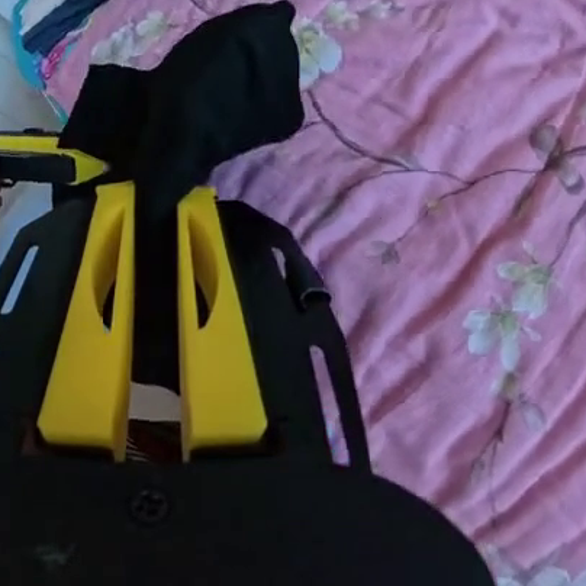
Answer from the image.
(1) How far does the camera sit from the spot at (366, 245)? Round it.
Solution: 29 cm.
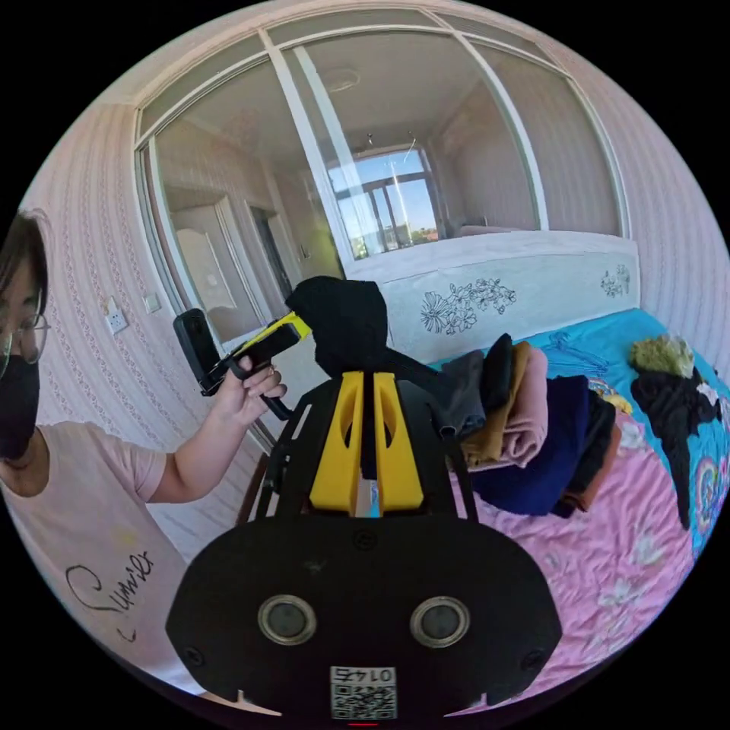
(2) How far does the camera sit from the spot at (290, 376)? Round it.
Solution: 114 cm.
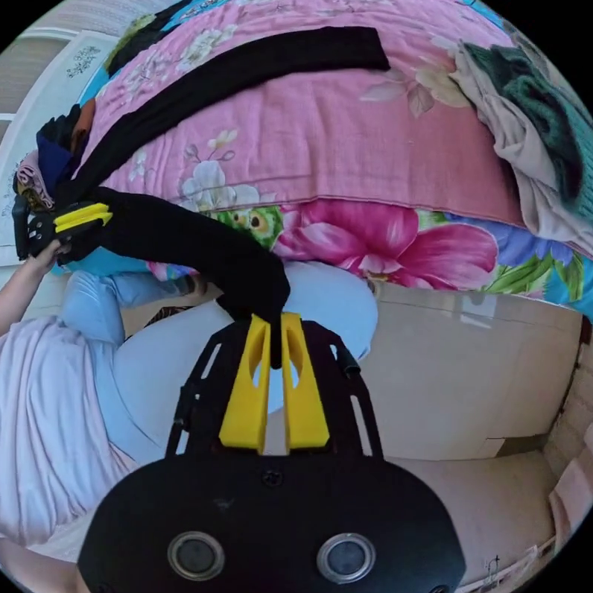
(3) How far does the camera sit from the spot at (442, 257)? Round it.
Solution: 18 cm.
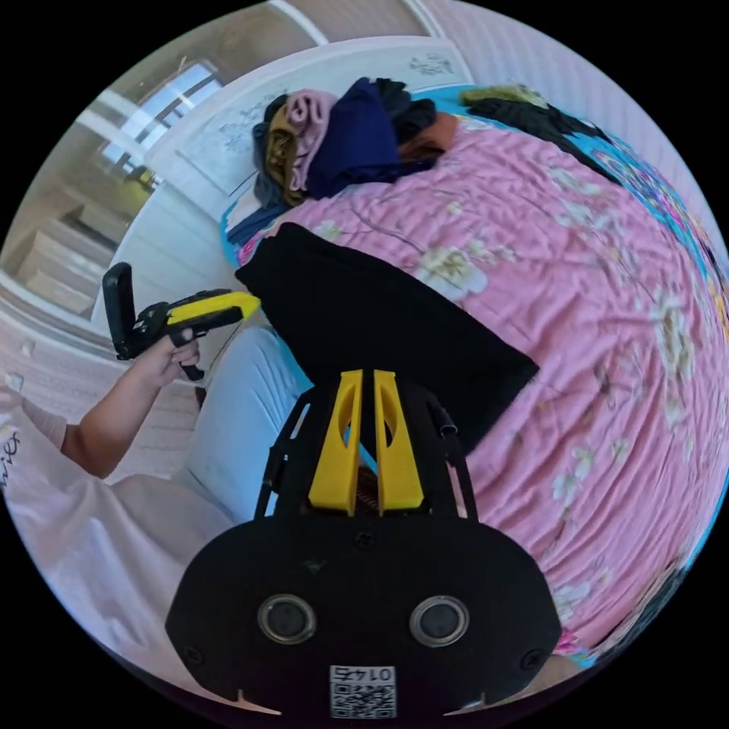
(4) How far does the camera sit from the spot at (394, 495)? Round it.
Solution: 6 cm.
